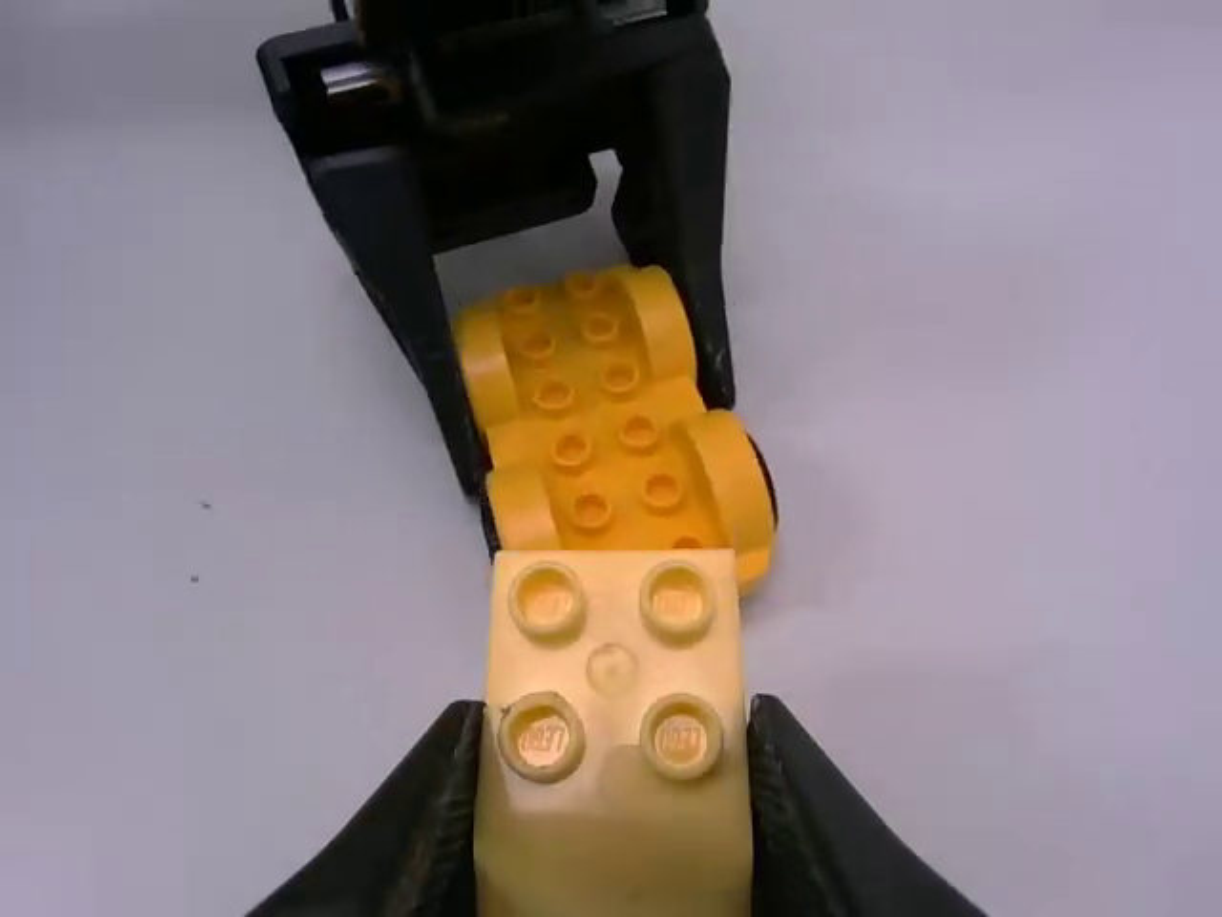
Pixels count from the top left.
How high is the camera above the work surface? 16.1 cm
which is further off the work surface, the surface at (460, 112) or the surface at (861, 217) The surface at (460, 112)
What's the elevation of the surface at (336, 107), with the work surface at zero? 7.2 cm
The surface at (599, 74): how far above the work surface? 7.2 cm
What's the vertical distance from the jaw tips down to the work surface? 6.3 cm
